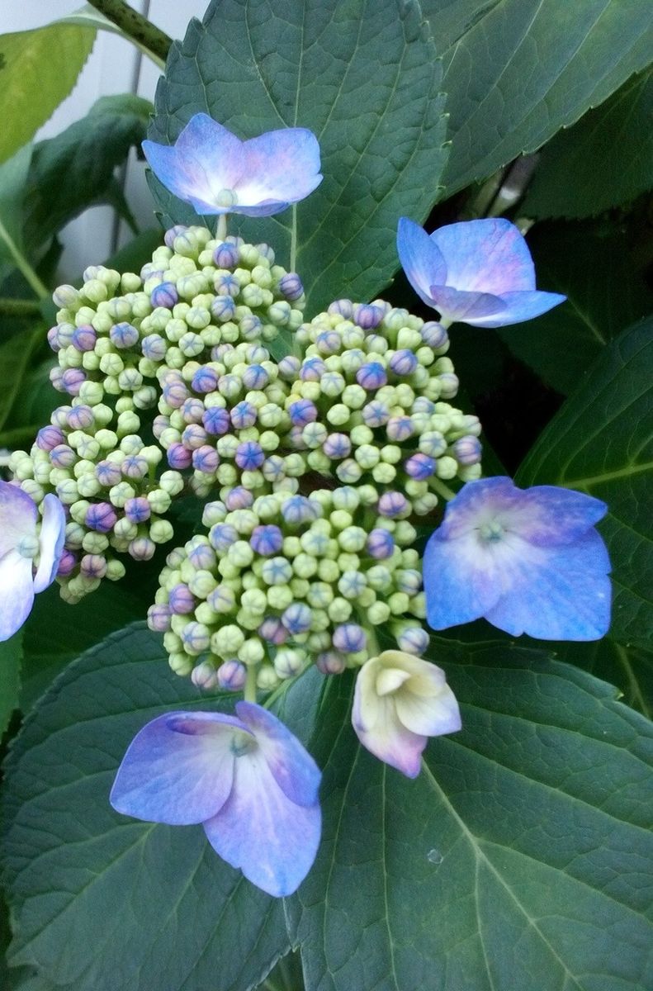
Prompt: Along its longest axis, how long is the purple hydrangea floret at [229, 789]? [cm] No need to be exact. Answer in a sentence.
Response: It comes to about 3 cm.

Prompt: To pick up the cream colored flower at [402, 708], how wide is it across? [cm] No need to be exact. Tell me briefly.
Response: Maybe 2 cm.

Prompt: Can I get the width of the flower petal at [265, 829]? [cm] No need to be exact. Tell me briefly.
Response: Best guess: 2 cm.

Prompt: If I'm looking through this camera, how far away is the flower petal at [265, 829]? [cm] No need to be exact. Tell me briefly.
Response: Roughly 19 cm from the viewpoint.

